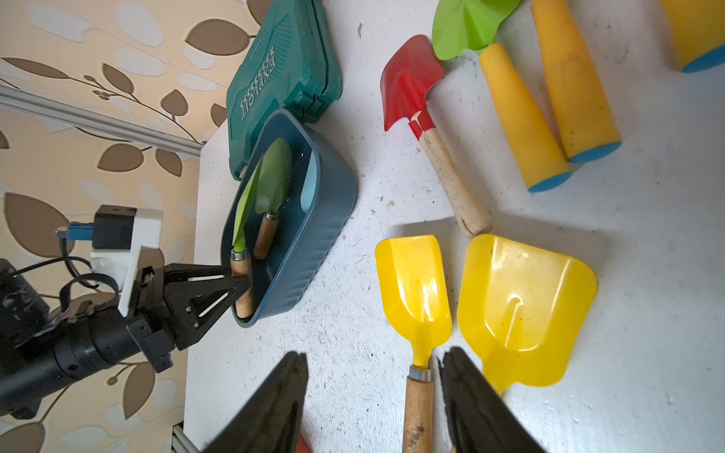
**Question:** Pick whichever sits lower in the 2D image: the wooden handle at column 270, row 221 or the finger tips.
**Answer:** The finger tips.

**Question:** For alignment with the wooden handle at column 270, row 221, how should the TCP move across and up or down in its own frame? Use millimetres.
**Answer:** Left by 139mm and down by 69mm.

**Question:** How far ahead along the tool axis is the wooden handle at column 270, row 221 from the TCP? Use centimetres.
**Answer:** 25.2cm.

